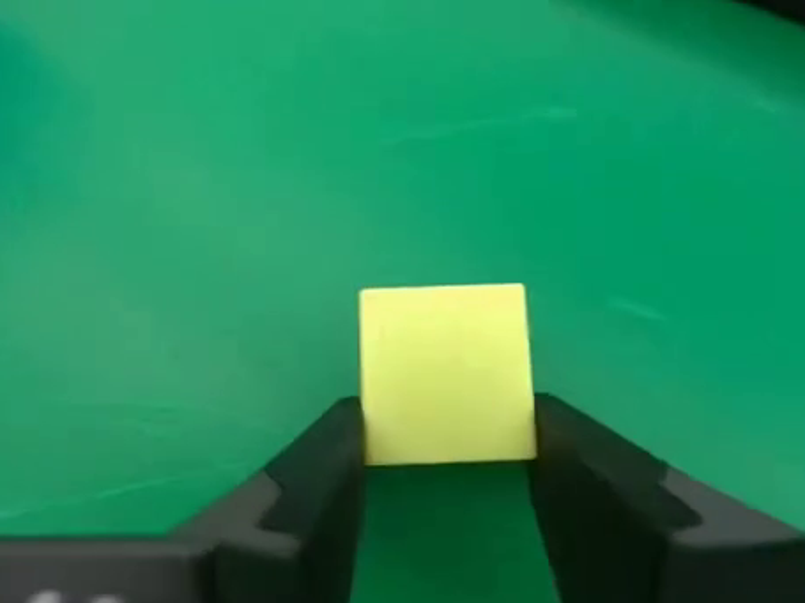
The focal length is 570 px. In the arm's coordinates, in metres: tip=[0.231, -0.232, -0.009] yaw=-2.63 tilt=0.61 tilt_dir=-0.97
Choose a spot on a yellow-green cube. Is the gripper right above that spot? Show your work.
Yellow-green cube: pixel (446, 370)
Where the gripper would land: (435, 418)
Gap right in the picture ≈ 0.001 m
Gap up in the picture ≈ 0.006 m
Picture right, in the arm's axes = (cos(yaw), sin(yaw)) = (cos(-2.63), sin(-2.63)) = (-0.872, -0.490)
Picture up, in the arm's axes = (-sin(yaw), cos(yaw)) = (0.490, -0.872)
Move = gap right × picture right + gap up × picture up = 0.001 × (-0.872, -0.490) + 0.006 × (0.490, -0.872) = (0.002, -0.006) m
Goal = tip + move = (0.231, -0.232) + (0.002, -0.006) = (0.233, -0.238) m
Length of the move = √(0.002² + (-0.006)²) = 0.006 m
Lined up (within 0.02 m)? 0.006 < 0.02, so yes
